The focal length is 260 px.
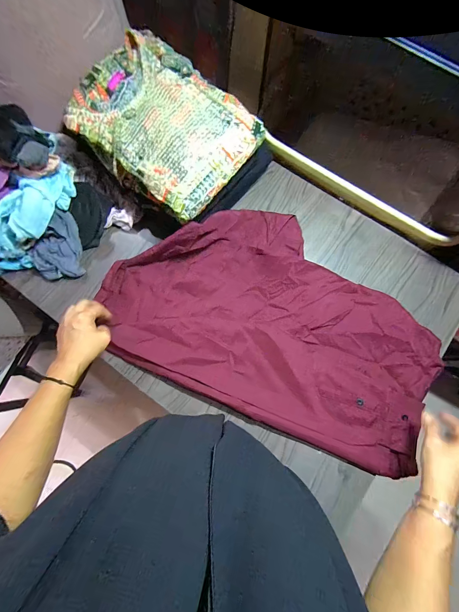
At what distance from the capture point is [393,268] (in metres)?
0.569

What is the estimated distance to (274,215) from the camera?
0.570 meters

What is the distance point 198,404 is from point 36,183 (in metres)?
0.511

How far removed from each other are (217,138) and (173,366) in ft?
1.389

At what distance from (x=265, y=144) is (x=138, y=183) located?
0.944ft

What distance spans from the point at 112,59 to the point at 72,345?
517mm

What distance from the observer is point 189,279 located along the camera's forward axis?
55.8cm

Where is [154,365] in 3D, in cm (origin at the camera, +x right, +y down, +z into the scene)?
(-14.6, 11.6, 50.5)

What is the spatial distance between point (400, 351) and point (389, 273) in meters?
0.170

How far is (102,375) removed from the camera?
4.161ft

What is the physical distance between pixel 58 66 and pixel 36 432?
0.602 m

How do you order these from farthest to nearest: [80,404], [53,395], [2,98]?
[80,404]
[2,98]
[53,395]

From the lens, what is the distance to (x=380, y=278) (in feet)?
1.847

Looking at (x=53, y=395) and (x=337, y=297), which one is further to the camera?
(x=337, y=297)

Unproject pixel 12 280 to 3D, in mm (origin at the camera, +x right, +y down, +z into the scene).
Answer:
(-469, -55, 558)

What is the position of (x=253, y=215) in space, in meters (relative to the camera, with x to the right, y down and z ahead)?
(0.053, -0.200, 0.570)

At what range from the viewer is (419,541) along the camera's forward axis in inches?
13.01

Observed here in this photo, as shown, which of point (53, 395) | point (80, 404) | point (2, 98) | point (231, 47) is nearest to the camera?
point (53, 395)

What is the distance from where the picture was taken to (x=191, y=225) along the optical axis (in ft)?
1.672

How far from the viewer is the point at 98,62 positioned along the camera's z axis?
1.536 feet

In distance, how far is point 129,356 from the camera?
1.680 feet

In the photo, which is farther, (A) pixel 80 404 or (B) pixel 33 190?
(A) pixel 80 404

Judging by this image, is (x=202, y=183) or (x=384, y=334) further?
(x=384, y=334)
